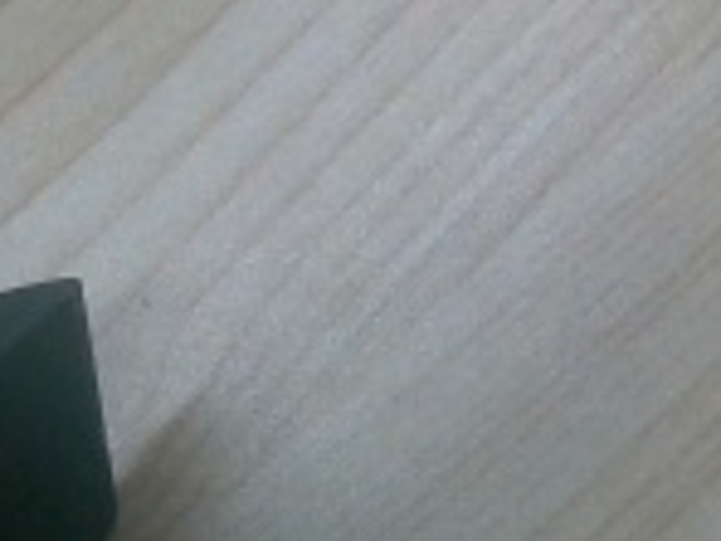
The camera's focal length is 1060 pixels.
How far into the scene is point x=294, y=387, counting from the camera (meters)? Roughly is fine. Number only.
0.14

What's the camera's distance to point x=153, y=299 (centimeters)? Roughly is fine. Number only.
15

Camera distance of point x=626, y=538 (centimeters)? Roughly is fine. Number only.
13

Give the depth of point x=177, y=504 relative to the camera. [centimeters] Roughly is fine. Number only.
13

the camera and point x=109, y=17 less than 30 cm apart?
yes

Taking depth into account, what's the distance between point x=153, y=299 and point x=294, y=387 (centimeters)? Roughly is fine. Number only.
2

